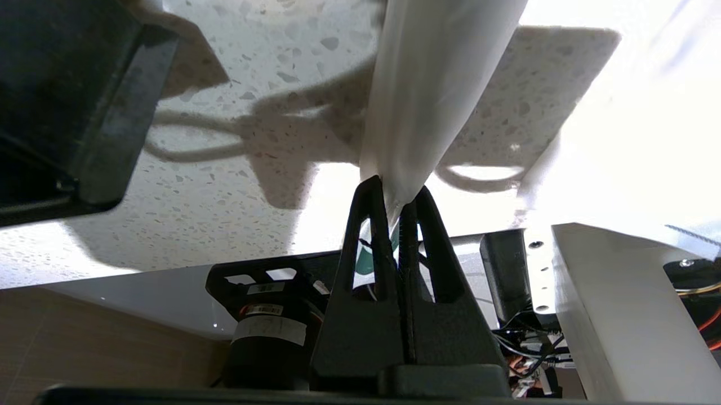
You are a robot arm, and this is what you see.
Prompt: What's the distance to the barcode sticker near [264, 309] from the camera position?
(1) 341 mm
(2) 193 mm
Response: 1

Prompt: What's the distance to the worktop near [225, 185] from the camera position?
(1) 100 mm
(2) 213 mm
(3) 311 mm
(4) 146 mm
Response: 4

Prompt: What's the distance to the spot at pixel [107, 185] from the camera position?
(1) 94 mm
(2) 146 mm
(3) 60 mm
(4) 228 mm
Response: 3

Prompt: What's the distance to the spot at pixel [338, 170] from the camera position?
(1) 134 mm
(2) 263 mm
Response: 1

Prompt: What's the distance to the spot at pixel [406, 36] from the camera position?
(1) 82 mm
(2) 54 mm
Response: 1

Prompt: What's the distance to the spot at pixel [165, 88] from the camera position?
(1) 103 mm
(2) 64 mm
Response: 1

